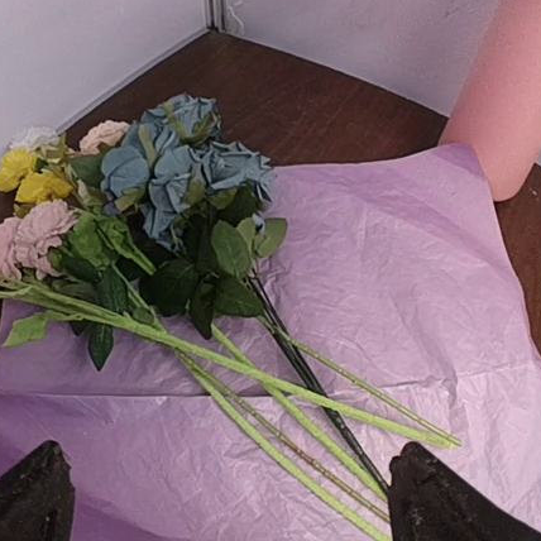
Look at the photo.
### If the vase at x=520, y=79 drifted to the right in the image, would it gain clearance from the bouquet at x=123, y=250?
yes

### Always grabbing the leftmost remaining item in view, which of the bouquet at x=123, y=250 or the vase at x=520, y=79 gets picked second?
the vase

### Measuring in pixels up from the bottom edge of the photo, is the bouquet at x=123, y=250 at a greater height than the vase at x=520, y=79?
no

